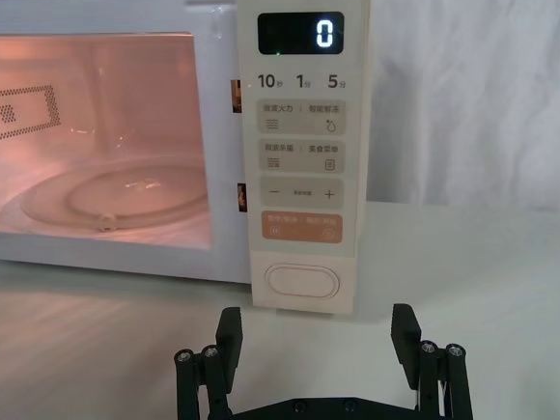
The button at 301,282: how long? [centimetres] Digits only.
5.7
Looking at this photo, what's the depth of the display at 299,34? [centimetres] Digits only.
23.0
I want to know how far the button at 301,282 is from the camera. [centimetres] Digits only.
29.2
